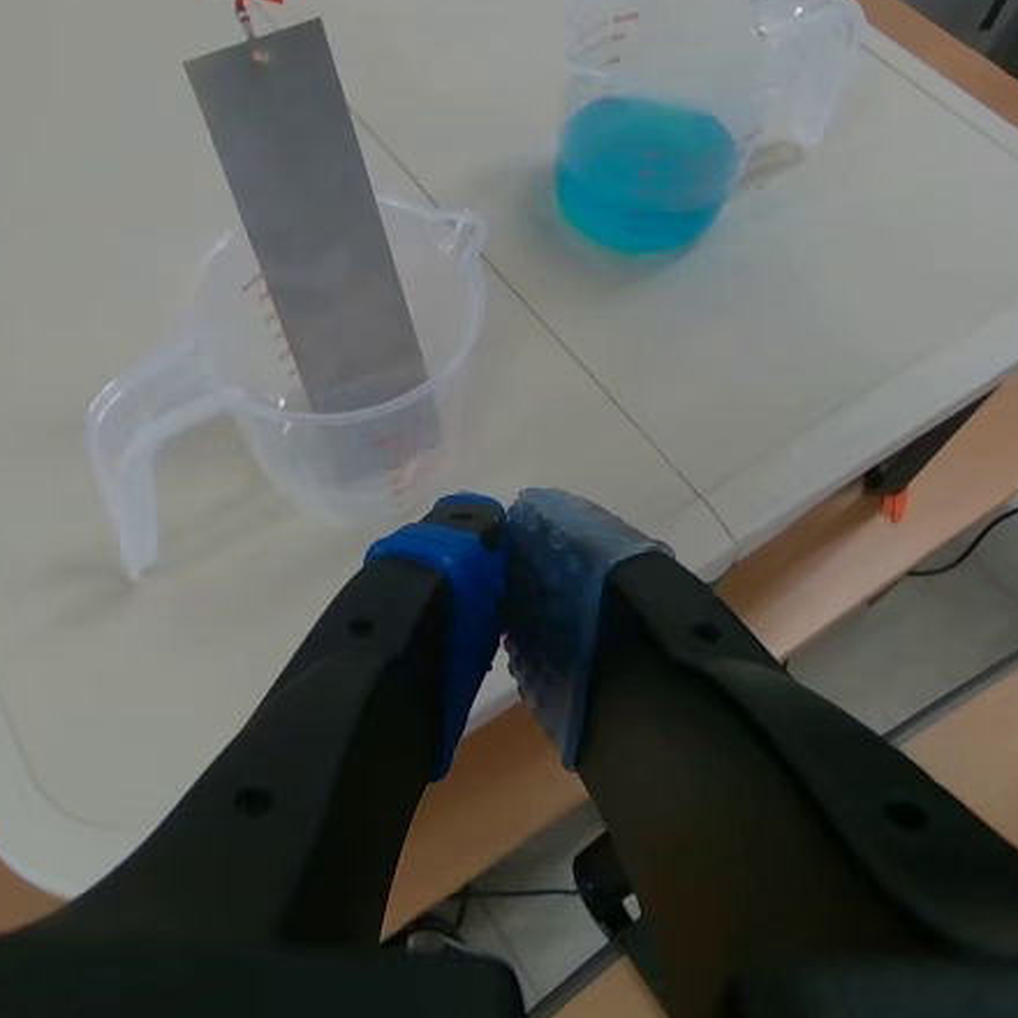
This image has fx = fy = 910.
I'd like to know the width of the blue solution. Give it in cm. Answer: 7.2 centimeters
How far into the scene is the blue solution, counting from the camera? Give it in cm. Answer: 35.8 centimeters
